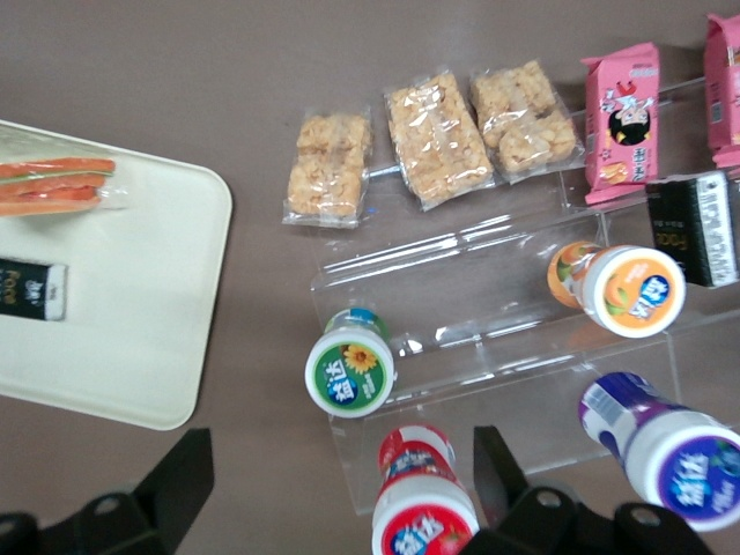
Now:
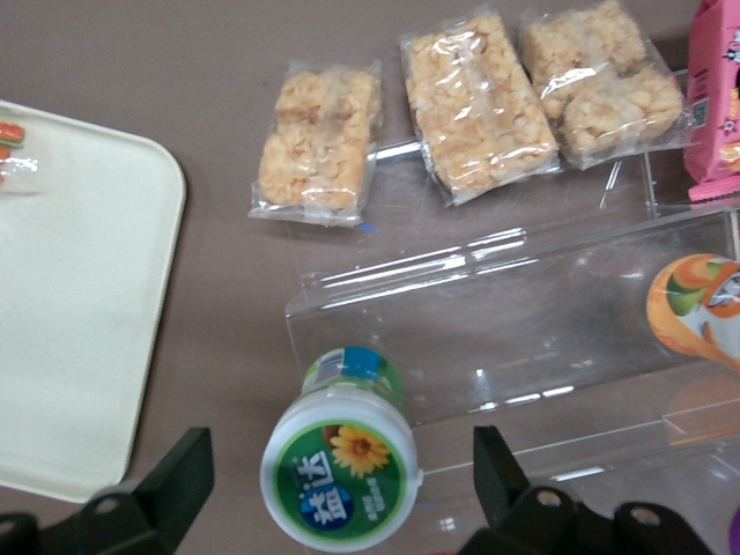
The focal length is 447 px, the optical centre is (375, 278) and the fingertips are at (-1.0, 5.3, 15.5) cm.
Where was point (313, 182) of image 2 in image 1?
[326, 198]
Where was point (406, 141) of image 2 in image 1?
[390, 165]
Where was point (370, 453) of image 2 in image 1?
[366, 360]
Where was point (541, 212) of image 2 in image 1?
[488, 212]
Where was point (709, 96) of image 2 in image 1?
[594, 133]
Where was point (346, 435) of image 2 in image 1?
[352, 350]
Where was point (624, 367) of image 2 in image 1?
[535, 317]
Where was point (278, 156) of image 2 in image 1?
[300, 180]
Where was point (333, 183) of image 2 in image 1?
[339, 198]
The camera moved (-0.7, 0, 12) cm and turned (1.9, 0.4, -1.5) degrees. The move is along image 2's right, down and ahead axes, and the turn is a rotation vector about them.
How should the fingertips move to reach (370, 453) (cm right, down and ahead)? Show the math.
Same point in image 1: (366, 360)
Lens distortion: small
Without the rotation = (366, 360) rotated by (-1.9, -0.4, 1.5) degrees = (360, 375)
Shift in y = 375 - 453 = -78 px
Pixels from centre = 375 - 278 = 97 px
Depth = (focal length * move down - pixels from centre * move ahead) / shift = (447 * 0 - 97 * 12) / (-78) = (0 - 1164) / (-78) = -1164 / (-78) = 14.9 cm
Right of the camera = (x - centre x) * depth / focal length = (370 - 375) * 14.9 / 447 = -0.2 cm
Down from the camera = (y - centre y) * depth / focal length = (453 - 278) * 14.9 / 447 = 5.8 cm
From the fingertips = (right, down, depth) - fingertips = (-0.2, 5.8, 14.9) - (-1.0, 5.3, 15.5) = (0.8, 0.5, -0.6) cm
Between the fingers? yes
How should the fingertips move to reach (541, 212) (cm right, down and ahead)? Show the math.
Same point in image 1: (488, 212)
Lens distortion: small
Without the rotation = (488, 212) rotated by (-1.9, -0.4, 1.5) degrees = (486, 230)
Shift in x = 486 - 541 = -55 px
Pixels from centre = 486 - 375 = 111 px
Depth = (focal length * move right - pixels from centre * move ahead) / shift = (447 * (-0.7) - 111 * 12) / (-55) = (-312.9 - 1332) / (-55) = -1644.9 / (-55) = 29.9 cm
Right of the camera = (x - centre x) * depth / focal length = (541 - 375) * 29.9 / 447 = 11.1 cm
Down from the camera = (y - centre y) * depth / focal length = (212 - 278) * 29.9 / 447 = -4.4 cm
From the fingertips = (right, down, depth) - fingertips = (11.1, -4.4, 29.9) - (-1.0, 5.3, 15.5) = (12.1, -9.7, 14.4) cm
Between the fingers? no
